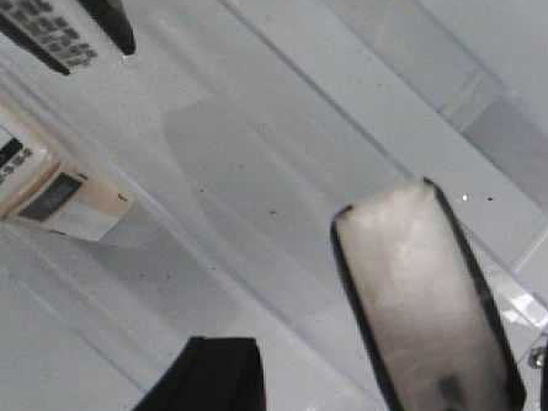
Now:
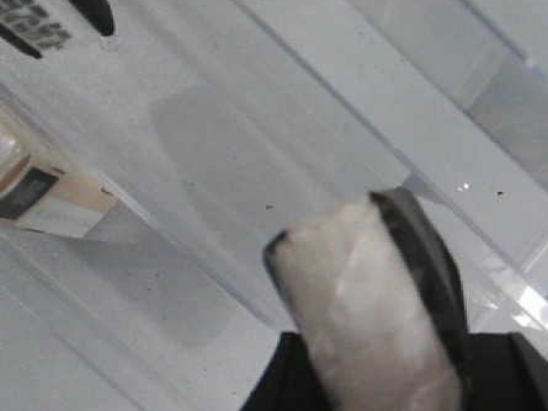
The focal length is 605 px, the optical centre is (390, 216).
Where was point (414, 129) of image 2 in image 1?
[409, 140]
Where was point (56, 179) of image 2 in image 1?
[80, 183]
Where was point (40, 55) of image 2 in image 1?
[68, 72]
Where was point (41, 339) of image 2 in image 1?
[59, 335]
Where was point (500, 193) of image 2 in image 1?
[490, 199]
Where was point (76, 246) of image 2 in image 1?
[92, 249]
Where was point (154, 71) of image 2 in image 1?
[166, 86]
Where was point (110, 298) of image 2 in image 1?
[124, 297]
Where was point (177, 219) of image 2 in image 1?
[187, 224]
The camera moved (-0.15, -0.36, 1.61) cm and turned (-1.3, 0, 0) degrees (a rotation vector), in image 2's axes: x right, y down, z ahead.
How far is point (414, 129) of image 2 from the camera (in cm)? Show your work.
Match in image 1: (409, 140)
Lens distortion: small
Without the rotation = (409, 140) rotated by (1.3, 0, 0) degrees = (409, 126)
Disparity in x = 409 − 414 = -5 px, too small to triangulate
Depth ≈ 26.4 cm
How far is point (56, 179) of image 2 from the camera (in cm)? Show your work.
Match in image 1: (80, 183)
Lens distortion: small
Without the rotation = (80, 183) rotated by (1.3, 0, 0) degrees = (80, 169)
Disparity in x = 80 − 56 = 24 px
Pixels from centre = 80 − 390 = -310 px
Depth = (focal length × move right − pixels from centre × move ahead) ÷ disparity = (605 × (-0.15) − (-310) × 1.61) ÷ 24 = (-90.75 − (-499.1)) ÷ 24 = 408.35 ÷ 24 = 17.0 cm
